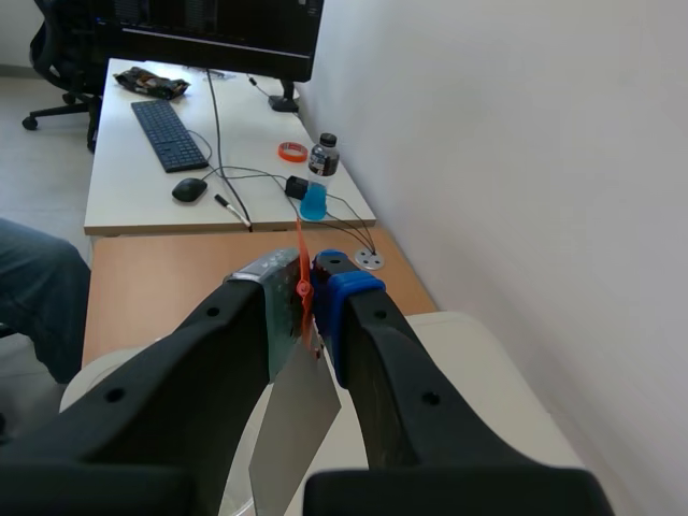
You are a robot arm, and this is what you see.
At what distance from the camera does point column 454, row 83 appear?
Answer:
That's 86.4 centimetres.
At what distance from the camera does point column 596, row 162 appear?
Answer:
That's 60.0 centimetres.
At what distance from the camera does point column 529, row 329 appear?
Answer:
That's 72.9 centimetres.
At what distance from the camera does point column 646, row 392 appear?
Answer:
That's 55.4 centimetres.
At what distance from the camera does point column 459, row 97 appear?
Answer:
That's 85.3 centimetres.
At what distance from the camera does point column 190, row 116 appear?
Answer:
That's 133.9 centimetres.
